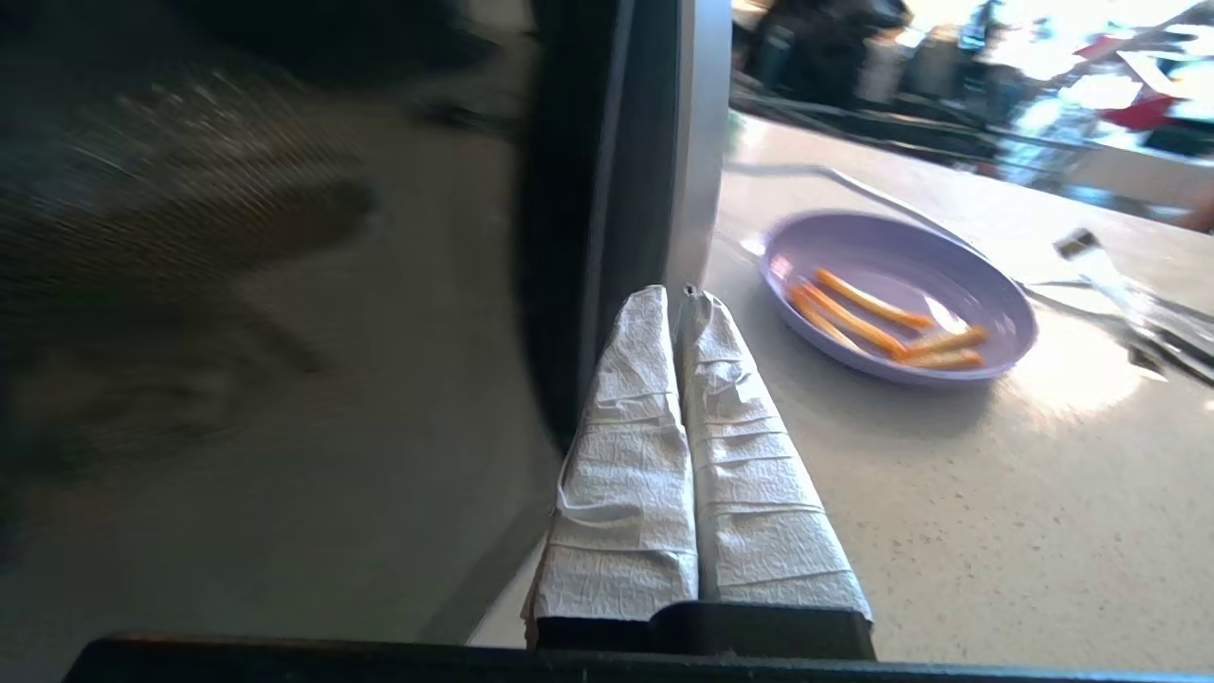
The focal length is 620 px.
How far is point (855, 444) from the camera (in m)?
0.377
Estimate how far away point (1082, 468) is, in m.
0.372
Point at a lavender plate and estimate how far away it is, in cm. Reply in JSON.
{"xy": [892, 257], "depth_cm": 49.8}
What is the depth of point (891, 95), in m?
1.025
